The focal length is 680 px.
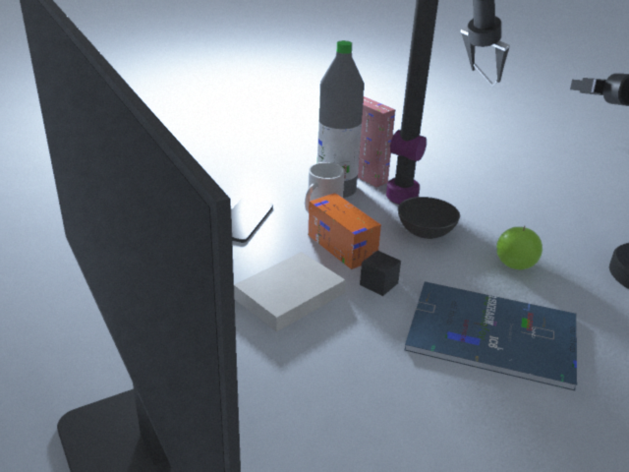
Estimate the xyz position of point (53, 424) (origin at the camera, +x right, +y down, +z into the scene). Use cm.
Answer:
(-34.0, 24.5, 88.4)

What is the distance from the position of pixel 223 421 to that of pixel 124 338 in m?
0.319

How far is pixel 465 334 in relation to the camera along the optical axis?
104.3 centimetres

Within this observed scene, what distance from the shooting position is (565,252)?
1.269 meters

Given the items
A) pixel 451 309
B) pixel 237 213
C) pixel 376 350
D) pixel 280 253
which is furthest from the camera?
pixel 237 213

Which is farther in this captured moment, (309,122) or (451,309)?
(309,122)

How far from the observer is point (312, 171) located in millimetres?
1338

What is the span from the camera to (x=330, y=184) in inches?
51.05

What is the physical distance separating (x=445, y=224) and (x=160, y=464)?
72.5cm

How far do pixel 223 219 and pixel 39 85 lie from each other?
58.2 cm

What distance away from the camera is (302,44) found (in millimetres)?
2276

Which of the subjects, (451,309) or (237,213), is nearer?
(451,309)

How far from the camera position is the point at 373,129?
139.9cm

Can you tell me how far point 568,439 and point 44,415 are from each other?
691 millimetres

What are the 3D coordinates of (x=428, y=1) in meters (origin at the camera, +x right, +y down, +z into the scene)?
(0.199, -0.411, 1.190)

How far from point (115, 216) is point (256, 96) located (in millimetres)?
1328

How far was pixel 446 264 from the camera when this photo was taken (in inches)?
48.16

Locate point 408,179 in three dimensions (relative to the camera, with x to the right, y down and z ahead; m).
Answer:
(0.190, -0.115, 1.376)

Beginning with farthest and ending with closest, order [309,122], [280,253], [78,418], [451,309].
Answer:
1. [309,122]
2. [280,253]
3. [451,309]
4. [78,418]

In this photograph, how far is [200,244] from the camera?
0.382m

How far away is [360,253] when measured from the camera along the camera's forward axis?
1.189 metres

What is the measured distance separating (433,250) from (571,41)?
60.04 inches
